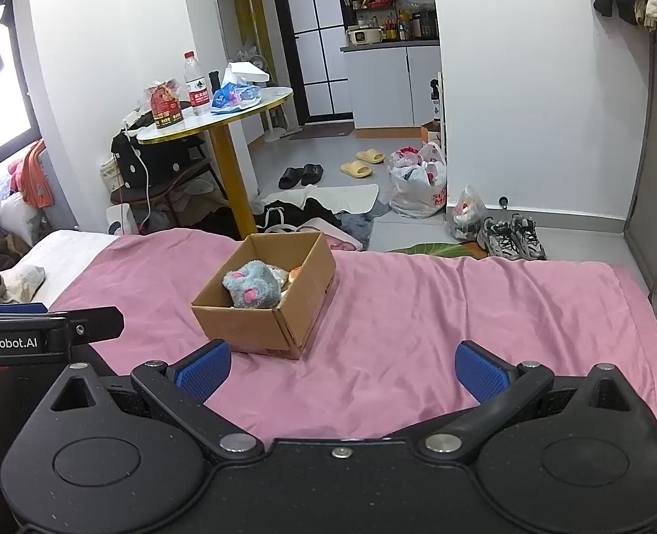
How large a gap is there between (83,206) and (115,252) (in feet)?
3.105

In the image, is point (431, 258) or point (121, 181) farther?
point (121, 181)

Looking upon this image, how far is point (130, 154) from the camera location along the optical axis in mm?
1305

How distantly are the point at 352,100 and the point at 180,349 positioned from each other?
2.432 m

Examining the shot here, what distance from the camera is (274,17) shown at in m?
2.588

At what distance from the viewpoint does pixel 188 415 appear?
66 millimetres

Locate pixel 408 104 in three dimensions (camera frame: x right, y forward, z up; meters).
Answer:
(0.584, 2.343, 1.196)

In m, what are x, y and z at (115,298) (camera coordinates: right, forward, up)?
(-0.483, 0.686, -0.072)

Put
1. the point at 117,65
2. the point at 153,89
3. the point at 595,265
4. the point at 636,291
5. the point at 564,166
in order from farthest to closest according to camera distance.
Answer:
the point at 117,65 > the point at 564,166 > the point at 153,89 > the point at 595,265 > the point at 636,291

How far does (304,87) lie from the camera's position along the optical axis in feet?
9.836

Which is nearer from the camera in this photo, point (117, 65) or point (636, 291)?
point (636, 291)

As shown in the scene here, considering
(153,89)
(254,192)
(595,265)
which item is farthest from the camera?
(254,192)

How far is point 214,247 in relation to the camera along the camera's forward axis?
76.4cm

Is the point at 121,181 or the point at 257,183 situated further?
the point at 257,183

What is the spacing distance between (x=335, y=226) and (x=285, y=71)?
2144mm

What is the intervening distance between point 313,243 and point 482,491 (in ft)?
1.805

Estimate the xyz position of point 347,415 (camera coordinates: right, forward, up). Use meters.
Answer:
(0.021, 0.383, -0.173)

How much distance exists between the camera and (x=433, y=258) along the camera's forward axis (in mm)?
609

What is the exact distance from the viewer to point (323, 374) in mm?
452

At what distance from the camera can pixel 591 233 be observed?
1251mm

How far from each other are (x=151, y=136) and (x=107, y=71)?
91.0 cm

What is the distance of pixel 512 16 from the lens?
0.901 metres

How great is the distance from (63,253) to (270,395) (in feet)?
3.263
